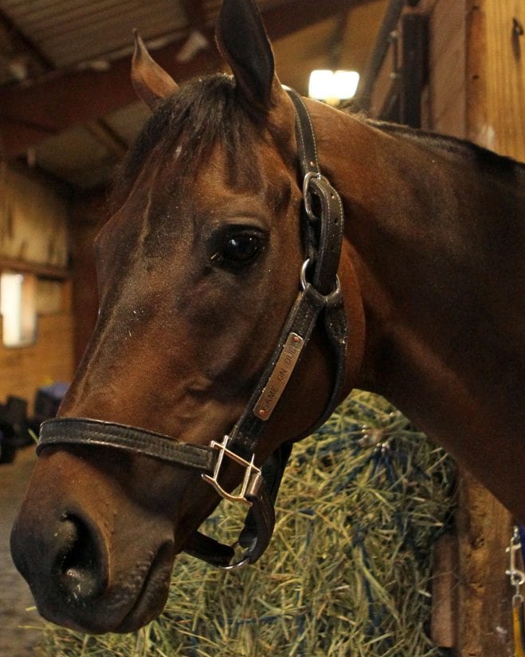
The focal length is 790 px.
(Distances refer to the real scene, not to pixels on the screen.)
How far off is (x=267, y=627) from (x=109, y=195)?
3.71ft

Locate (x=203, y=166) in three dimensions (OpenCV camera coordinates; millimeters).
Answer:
(-84, -231, 1150)

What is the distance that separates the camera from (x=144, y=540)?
1038 millimetres

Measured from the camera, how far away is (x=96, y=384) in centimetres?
107

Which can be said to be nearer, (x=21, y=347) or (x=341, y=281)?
(x=341, y=281)

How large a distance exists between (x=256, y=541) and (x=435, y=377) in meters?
0.40

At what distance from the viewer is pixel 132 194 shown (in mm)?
1196

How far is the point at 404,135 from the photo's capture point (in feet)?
4.59

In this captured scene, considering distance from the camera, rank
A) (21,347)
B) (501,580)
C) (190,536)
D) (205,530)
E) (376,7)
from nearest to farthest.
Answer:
(190,536)
(501,580)
(205,530)
(376,7)
(21,347)

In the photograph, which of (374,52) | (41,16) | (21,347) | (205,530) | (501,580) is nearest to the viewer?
(501,580)

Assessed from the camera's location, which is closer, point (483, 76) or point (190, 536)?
point (190, 536)

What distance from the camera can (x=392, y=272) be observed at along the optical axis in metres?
1.30

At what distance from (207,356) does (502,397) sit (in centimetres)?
51

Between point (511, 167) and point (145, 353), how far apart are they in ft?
2.34

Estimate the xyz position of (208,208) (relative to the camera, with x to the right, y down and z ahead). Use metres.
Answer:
(-0.08, -0.17, 1.12)

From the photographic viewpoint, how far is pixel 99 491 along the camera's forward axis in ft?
3.34

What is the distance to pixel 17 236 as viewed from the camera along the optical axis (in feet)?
36.8

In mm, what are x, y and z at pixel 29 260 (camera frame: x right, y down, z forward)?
(-3437, -994, 11776)

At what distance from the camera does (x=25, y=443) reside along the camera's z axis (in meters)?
9.80

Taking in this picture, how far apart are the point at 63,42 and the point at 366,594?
6.96 metres

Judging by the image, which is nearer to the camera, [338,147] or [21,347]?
[338,147]

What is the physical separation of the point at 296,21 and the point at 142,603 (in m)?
7.24

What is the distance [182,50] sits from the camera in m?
8.01
